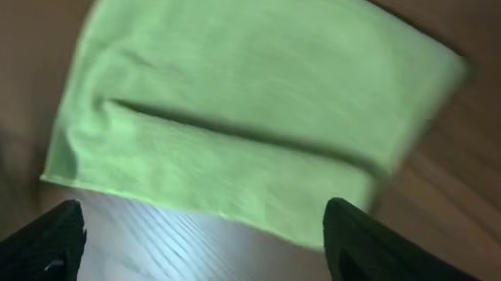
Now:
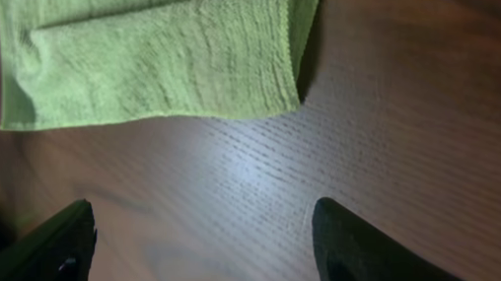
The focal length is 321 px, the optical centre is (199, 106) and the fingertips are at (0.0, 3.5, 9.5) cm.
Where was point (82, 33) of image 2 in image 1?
[175, 130]
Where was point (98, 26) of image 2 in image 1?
[197, 133]
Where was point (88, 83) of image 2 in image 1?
[157, 168]
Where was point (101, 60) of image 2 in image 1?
[186, 159]
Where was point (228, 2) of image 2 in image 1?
[323, 163]
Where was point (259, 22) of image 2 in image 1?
[341, 184]
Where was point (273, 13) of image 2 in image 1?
[357, 185]
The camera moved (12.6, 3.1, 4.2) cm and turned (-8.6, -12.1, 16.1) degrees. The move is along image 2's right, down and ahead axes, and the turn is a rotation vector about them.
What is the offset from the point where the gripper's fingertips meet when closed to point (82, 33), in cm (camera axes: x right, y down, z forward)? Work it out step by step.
In image 1: (175, 130)
Lens distortion: small
Without the rotation = (175, 130) rotated by (8.6, 12.1, -16.1) degrees = (243, 78)
Parallax in x = 243 − 82 = 161 px
Pixels from centre = 243 − 199 = 44 px
Depth = (focal length × move right − pixels from centre × move ahead) ÷ parallax = (321 × 12.6 − 44 × 4.2) ÷ 161 = (4044.6 − 184.8) ÷ 161 = 3859.8 ÷ 161 = 24.0 cm
Right of the camera = (x − centre x) × depth ÷ focal length = (82 − 199) × 24.0 ÷ 321 = -8.7 cm
Down from the camera = (y − centre y) × depth ÷ focal length = (33 − 106) × 24.0 ÷ 321 = -5.5 cm
Offset = (right, down, depth) − fingertips = (-8.7, -5.5, 24.0) − (0.0, 3.5, 9.5) = (-8.7, -9.0, 14.5) cm
Between the fingers? no
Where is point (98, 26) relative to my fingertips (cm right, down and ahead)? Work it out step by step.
In image 1: (197, 133)
Lens distortion: small
Without the rotation = (197, 133) rotated by (8.6, 12.1, -16.1) degrees = (266, 75)
Parallax in x = 266 − 98 = 168 px
Pixels from centre = 266 − 199 = 67 px
Depth = (focal length × move right − pixels from centre × move ahead) ÷ parallax = (321 × 12.6 − 67 × 4.2) ÷ 168 = (4044.6 − 281.4) ÷ 168 = 3763.2 ÷ 168 = 22.4 cm
Right of the camera = (x − centre x) × depth ÷ focal length = (98 − 199) × 22.4 ÷ 321 = -7.0 cm
Down from the camera = (y − centre y) × depth ÷ focal length = (26 − 106) × 22.4 ÷ 321 = -5.6 cm
Offset = (right, down, depth) − fingertips = (-7.0, -5.6, 22.4) − (0.0, 3.5, 9.5) = (-7.0, -9.1, 12.9) cm
Between the fingers? no
